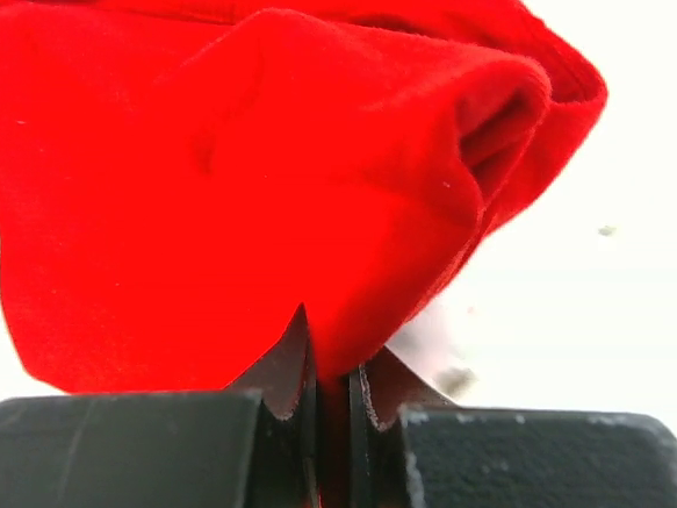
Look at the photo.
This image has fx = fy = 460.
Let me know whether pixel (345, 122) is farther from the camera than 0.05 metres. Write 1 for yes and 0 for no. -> 1
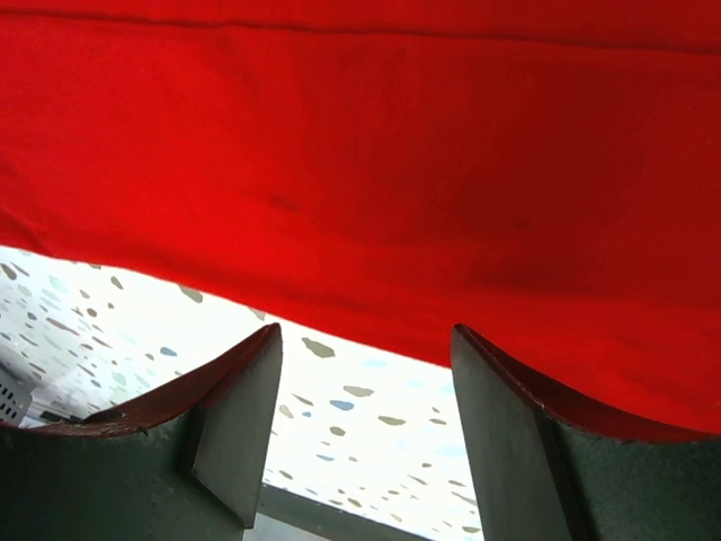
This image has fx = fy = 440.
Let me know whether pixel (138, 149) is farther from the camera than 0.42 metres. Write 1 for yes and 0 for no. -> 0
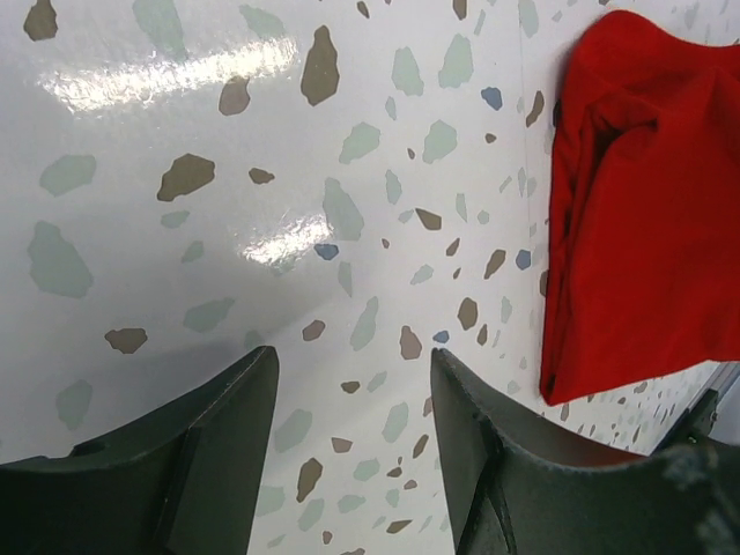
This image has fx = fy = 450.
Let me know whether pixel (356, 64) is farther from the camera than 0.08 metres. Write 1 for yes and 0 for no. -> 1
